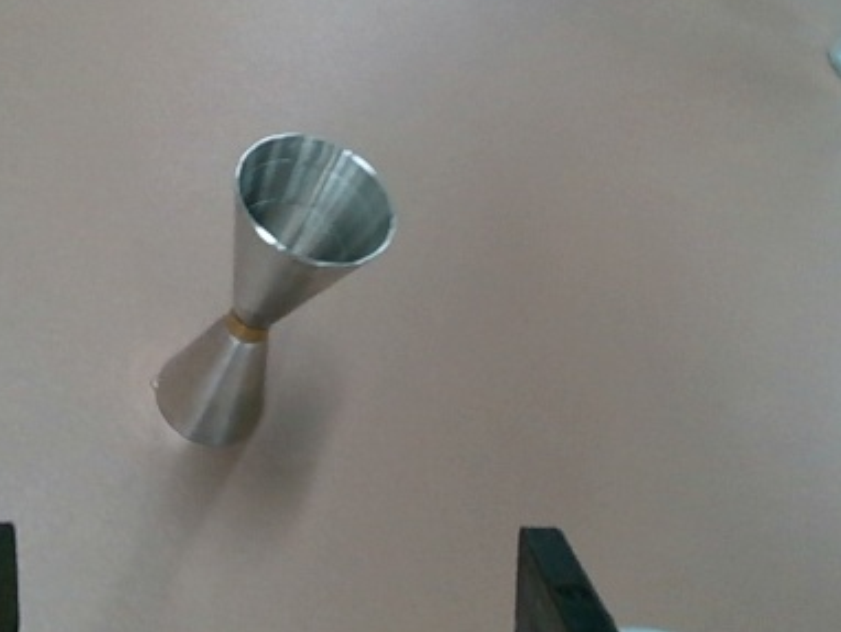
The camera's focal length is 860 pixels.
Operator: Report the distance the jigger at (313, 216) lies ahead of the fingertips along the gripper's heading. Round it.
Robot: Around 10 cm.
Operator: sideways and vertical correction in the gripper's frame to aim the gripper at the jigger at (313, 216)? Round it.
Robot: Right: 1 cm / up: 5 cm.
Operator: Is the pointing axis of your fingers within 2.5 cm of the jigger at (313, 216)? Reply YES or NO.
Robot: NO.
